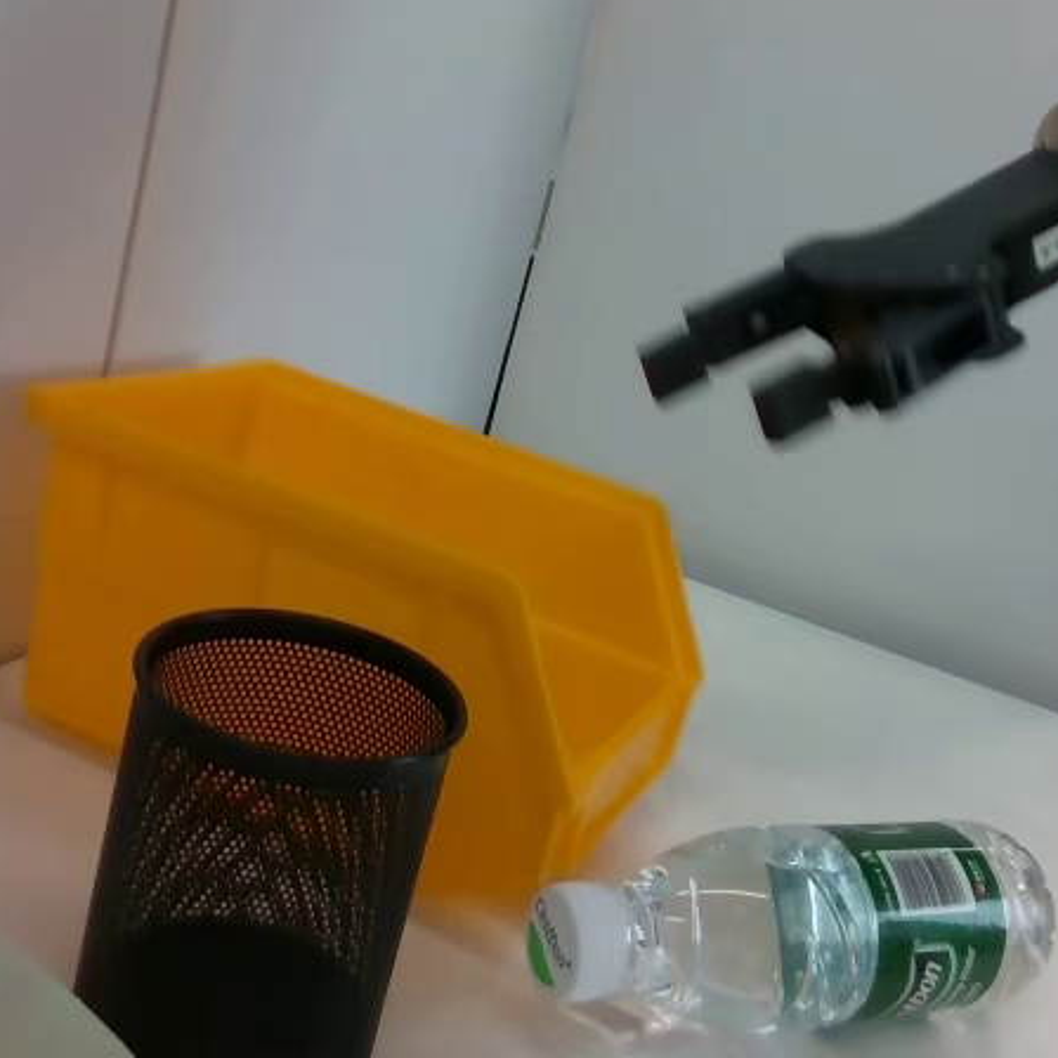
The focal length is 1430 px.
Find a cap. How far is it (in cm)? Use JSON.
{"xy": [582, 922], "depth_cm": 39.3}
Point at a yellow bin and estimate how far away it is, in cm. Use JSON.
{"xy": [239, 485], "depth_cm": 44.4}
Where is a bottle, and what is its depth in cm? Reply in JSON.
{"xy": [759, 929], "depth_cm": 41.6}
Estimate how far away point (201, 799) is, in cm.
32.1
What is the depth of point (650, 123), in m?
0.852
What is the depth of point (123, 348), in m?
0.550
